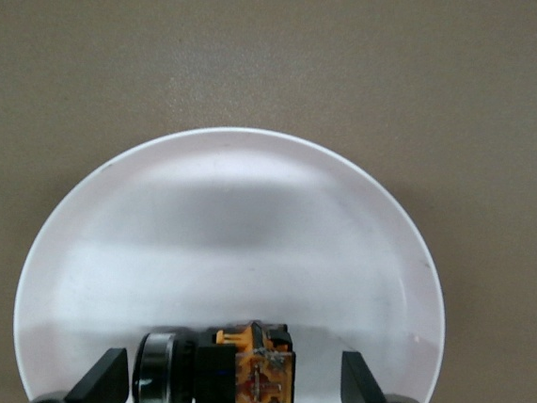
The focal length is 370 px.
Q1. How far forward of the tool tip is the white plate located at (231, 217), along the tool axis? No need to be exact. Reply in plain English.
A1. Something like 6 millimeters.

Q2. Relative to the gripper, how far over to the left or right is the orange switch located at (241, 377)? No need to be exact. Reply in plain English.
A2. Best guess: 2 millimeters right.

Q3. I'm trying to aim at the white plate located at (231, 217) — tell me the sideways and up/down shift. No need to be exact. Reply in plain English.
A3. The offset is 2 millimeters left and 64 millimeters up.

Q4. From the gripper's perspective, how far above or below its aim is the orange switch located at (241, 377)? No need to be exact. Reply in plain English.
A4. It's 1 millimeter down.

